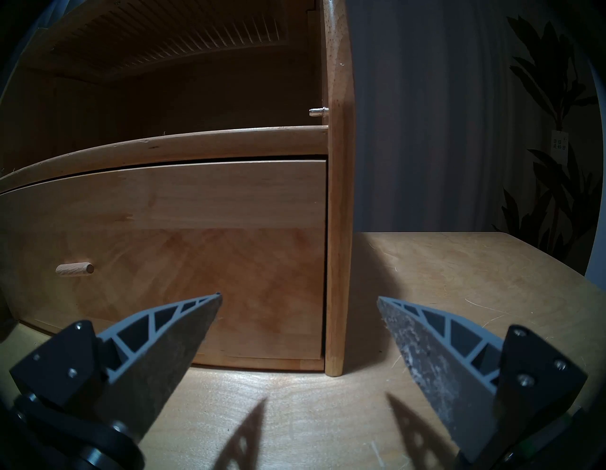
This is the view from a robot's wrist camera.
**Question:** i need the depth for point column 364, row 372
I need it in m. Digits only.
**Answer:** 0.167

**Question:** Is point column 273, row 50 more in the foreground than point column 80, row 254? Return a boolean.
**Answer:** false

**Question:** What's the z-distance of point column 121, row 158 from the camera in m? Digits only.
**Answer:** 0.122

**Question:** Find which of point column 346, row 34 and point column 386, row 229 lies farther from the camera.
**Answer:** point column 386, row 229

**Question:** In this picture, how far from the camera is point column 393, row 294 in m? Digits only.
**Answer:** 0.269

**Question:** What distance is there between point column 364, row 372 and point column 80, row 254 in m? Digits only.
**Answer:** 0.230

